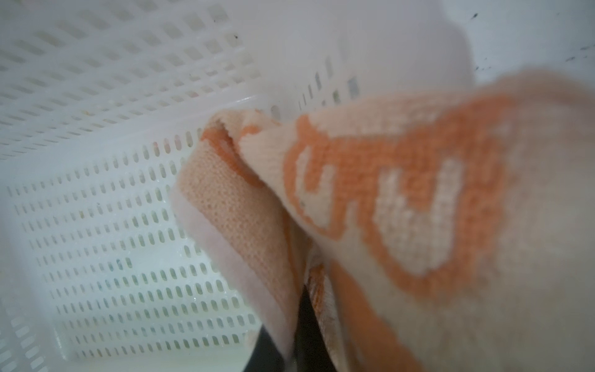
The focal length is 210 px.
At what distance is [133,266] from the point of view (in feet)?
0.604

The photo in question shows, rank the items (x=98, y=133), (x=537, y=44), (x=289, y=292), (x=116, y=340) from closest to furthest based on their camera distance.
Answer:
(x=289, y=292), (x=537, y=44), (x=98, y=133), (x=116, y=340)

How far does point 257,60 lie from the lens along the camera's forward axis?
13.9cm

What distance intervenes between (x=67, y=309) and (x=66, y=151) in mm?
148

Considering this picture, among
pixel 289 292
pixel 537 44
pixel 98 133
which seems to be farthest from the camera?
pixel 98 133

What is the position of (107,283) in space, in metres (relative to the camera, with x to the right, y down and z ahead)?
(-0.168, 0.089, 0.191)

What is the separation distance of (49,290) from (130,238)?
11.2 cm

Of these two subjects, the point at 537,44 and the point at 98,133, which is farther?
the point at 98,133

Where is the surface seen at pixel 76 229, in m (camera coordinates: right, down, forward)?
(-0.190, 0.042, 0.186)

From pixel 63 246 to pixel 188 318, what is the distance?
13.1 centimetres

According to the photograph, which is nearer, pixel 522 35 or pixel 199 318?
pixel 522 35

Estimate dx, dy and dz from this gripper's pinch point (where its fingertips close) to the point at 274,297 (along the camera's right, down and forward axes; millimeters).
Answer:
(-4, -16, -27)

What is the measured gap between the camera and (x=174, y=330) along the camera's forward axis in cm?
19.2

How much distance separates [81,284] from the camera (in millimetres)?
195

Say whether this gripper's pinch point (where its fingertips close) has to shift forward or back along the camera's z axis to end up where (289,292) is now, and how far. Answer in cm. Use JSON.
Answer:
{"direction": "back", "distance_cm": 2.3}

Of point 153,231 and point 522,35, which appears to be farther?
point 153,231

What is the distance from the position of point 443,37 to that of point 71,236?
32.2 cm

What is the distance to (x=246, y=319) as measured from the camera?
0.178m

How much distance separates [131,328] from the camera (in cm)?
19.7

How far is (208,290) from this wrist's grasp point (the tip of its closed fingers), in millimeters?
115

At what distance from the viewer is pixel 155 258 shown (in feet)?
0.588

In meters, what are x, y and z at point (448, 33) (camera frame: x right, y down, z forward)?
(0.095, -0.081, 0.124)

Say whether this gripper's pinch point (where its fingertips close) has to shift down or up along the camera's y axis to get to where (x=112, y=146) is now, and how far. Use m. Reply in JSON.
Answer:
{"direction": "up", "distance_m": 0.075}

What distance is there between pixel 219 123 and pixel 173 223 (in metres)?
0.129

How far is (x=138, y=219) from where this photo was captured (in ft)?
0.574

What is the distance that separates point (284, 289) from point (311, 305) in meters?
0.017

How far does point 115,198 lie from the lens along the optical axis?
0.572 feet
